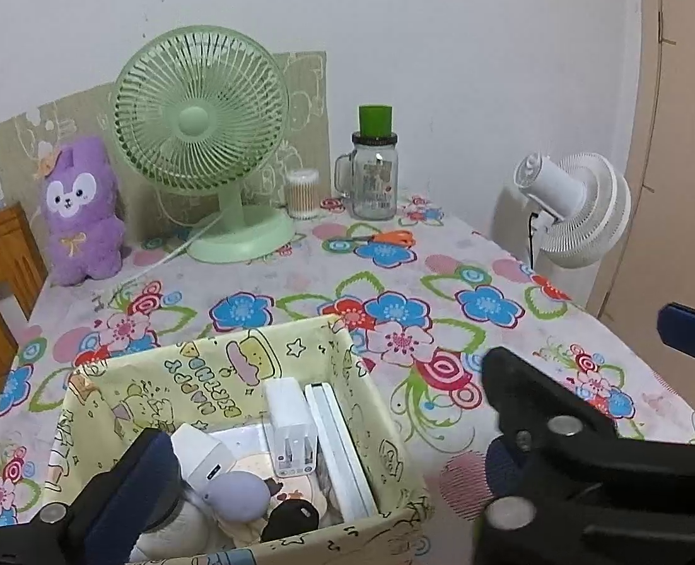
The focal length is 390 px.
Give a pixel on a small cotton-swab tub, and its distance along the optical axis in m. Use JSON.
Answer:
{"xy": [303, 193], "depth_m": 0.634}

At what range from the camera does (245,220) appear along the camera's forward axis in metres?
0.591

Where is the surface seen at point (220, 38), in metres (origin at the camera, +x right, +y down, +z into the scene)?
(-0.134, -0.275, 0.352)

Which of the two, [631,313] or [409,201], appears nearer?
[409,201]

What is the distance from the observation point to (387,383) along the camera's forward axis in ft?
1.114

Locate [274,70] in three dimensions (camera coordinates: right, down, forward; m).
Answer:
(-0.079, -0.246, 0.392)

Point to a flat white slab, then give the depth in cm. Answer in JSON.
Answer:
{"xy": [340, 449], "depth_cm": 22.5}

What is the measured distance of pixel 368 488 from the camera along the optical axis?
0.664ft

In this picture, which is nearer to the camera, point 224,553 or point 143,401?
point 224,553

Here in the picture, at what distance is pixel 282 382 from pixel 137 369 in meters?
0.102

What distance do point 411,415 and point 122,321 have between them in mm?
355

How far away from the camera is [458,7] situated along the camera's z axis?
2.044ft

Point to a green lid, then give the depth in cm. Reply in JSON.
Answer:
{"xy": [375, 121], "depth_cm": 55.9}

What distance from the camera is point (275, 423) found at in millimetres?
227

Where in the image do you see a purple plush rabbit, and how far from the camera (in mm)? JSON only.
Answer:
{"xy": [79, 213], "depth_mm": 461}

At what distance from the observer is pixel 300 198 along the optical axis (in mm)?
639

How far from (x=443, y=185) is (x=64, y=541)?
0.876m

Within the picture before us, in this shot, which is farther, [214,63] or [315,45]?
[315,45]

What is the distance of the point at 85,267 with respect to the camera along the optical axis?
1.600ft

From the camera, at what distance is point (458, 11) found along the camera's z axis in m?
0.629

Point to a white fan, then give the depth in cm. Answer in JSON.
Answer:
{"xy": [574, 210], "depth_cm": 75.8}

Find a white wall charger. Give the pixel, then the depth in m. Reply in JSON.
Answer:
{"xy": [291, 423], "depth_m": 0.226}

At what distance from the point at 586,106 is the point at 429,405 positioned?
1.045m
